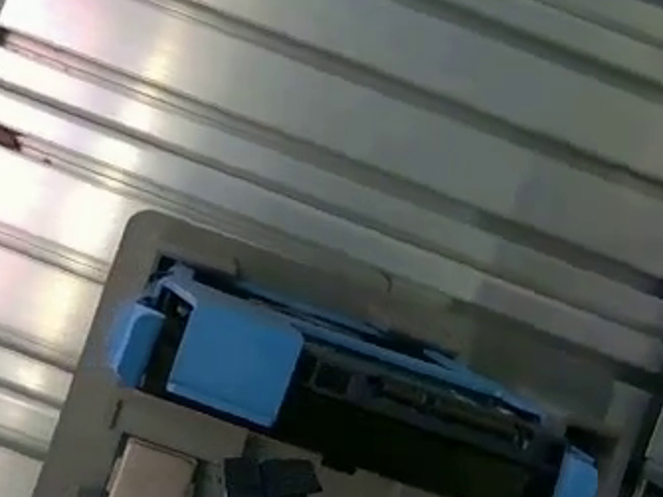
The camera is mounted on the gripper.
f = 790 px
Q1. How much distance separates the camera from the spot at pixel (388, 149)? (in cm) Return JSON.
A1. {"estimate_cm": 34.6}

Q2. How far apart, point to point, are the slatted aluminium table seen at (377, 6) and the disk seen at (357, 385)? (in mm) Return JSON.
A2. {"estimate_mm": 208}

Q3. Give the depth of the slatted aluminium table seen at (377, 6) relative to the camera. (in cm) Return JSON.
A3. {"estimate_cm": 34.3}

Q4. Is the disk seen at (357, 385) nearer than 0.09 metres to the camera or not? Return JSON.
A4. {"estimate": false}

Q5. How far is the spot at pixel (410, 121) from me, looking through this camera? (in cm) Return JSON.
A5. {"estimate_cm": 34.7}

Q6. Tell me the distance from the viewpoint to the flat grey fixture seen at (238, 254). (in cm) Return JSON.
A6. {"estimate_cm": 32.8}

